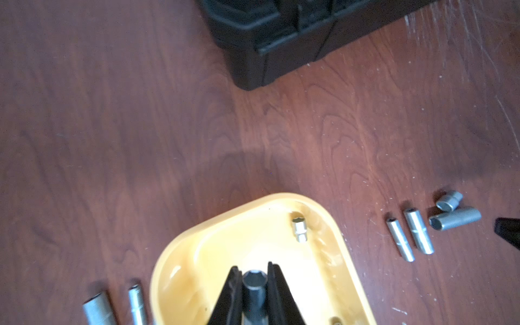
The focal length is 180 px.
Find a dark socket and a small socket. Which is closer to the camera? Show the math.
Dark socket: pixel (252, 288), depth ≈ 7.5 cm
Small socket: pixel (298, 229), depth ≈ 21.0 cm
Compare the depths: 7.5 < 21.0
Closer to the camera: dark socket
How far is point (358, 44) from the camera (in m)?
0.234
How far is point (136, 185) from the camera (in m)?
0.217
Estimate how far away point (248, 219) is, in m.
0.215
